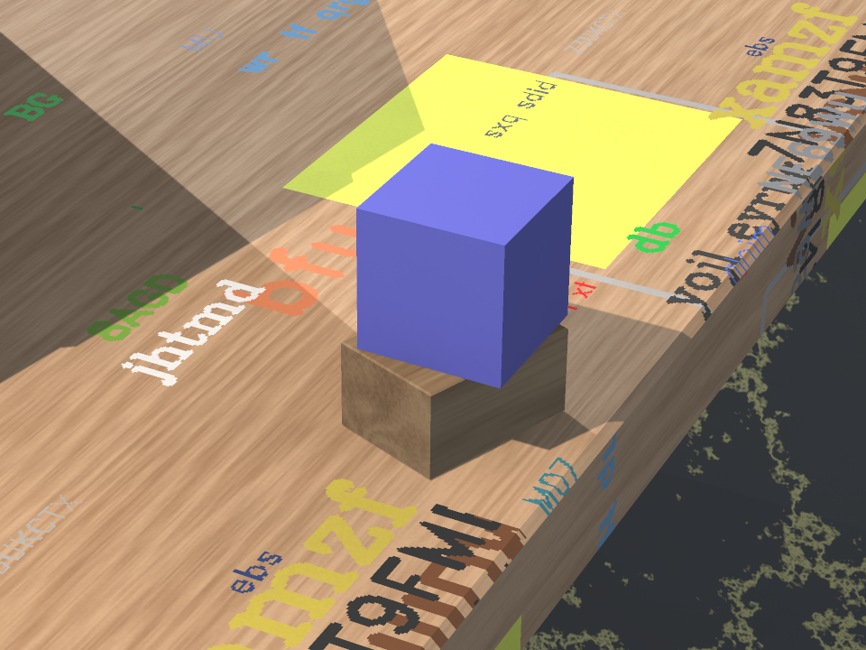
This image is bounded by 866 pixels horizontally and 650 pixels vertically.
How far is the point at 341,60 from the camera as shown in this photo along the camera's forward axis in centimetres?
63.9

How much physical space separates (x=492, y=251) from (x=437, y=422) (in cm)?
3.9

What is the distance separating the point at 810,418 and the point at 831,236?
36.6cm

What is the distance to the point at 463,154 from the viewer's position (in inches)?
18.73

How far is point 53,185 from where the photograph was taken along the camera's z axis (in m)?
0.57

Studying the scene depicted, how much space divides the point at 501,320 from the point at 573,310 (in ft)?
0.25

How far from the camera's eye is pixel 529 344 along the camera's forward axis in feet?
1.53

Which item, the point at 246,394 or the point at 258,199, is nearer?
the point at 246,394

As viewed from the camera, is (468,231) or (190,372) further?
(190,372)

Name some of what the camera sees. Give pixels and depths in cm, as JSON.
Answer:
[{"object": "block", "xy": [464, 264], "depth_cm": 45.0}]

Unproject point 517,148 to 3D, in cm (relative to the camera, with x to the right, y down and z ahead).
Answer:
(2.1, -4.4, 59.4)

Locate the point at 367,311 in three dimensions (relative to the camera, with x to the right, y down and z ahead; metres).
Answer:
(-0.013, -0.003, 0.466)

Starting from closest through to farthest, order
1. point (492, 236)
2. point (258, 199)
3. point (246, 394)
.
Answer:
point (492, 236)
point (246, 394)
point (258, 199)

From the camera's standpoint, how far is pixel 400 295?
18.14 inches

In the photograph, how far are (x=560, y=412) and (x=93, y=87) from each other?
19.4 cm

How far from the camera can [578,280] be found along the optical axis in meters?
0.54

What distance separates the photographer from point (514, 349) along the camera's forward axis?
18.17 inches

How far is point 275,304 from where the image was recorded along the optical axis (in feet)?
1.73
